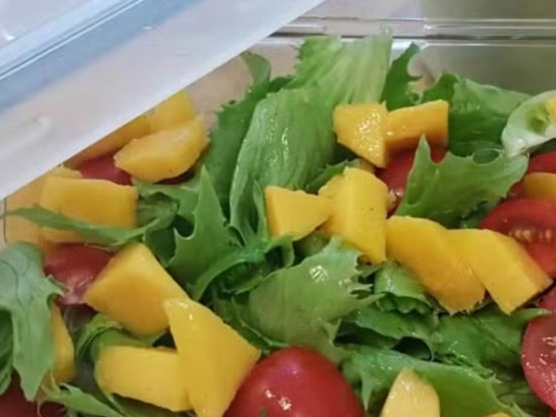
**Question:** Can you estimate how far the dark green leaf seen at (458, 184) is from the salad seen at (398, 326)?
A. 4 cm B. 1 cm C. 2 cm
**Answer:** A

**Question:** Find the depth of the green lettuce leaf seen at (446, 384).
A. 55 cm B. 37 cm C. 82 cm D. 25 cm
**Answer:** B

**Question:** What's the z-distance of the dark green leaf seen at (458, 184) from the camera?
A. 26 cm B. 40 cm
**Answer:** B

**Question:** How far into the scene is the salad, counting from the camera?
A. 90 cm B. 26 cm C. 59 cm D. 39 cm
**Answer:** D

